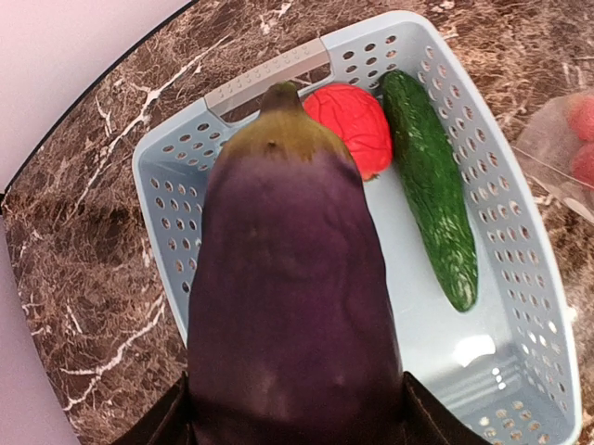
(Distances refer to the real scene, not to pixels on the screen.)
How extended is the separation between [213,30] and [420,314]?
1.077ft

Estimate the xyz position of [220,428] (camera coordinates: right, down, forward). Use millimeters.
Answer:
(-17, 52, 68)

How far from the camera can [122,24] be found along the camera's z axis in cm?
29.3

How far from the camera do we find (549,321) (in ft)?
0.441

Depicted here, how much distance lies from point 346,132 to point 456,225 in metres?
0.089

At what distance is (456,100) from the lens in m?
0.159

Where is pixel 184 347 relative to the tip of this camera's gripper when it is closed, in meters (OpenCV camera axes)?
(-0.099, 0.060, 0.176)

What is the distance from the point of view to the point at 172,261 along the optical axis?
19.0 centimetres

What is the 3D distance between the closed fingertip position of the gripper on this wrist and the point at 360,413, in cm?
3.1

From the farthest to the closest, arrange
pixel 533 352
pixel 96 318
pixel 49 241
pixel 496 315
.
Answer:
pixel 49 241
pixel 96 318
pixel 496 315
pixel 533 352

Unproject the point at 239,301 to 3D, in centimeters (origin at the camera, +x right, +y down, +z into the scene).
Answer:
(-1.2, 1.9, 7.5)

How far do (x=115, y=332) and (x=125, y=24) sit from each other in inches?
14.00

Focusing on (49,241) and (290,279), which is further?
(49,241)

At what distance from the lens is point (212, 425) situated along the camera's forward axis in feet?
0.226

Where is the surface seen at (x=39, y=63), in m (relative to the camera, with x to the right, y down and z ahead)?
(-0.302, -0.194, 0.268)

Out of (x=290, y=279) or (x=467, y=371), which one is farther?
(x=467, y=371)

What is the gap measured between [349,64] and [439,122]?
0.230ft

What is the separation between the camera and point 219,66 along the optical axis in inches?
10.89

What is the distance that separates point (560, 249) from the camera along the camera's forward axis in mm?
190

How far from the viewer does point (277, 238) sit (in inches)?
2.97

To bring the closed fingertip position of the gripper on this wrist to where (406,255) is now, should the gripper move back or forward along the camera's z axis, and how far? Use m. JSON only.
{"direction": "forward", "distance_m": 0.129}

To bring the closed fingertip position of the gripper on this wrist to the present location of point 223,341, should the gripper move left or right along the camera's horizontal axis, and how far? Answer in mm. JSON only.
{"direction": "left", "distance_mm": 19}

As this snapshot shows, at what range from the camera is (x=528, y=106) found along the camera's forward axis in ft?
0.663

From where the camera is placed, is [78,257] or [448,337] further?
[78,257]

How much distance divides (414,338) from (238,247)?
191 mm

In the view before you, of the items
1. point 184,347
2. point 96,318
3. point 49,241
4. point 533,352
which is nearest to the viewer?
point 533,352

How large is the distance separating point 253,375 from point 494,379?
9.12 inches
